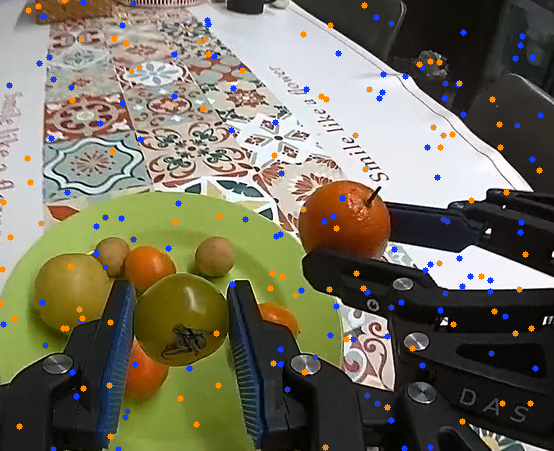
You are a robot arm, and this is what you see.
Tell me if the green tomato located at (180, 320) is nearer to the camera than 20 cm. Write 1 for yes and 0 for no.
1
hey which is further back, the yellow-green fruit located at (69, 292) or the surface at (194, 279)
the yellow-green fruit located at (69, 292)
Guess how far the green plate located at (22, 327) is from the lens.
around 19 cm
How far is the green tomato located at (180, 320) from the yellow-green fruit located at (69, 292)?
around 12 cm
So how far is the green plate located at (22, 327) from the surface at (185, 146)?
around 24 cm
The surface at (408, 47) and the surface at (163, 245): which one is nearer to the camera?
the surface at (163, 245)
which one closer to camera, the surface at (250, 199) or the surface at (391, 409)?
the surface at (391, 409)
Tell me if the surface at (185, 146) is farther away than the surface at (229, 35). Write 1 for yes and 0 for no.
0
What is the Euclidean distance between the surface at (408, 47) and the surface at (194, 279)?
around 240 cm
